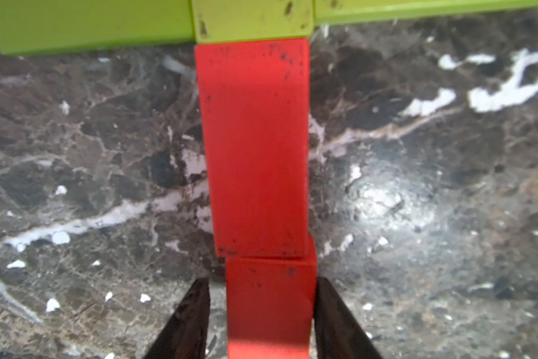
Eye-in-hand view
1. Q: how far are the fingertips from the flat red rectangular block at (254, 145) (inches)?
The gap is 2.2 in.
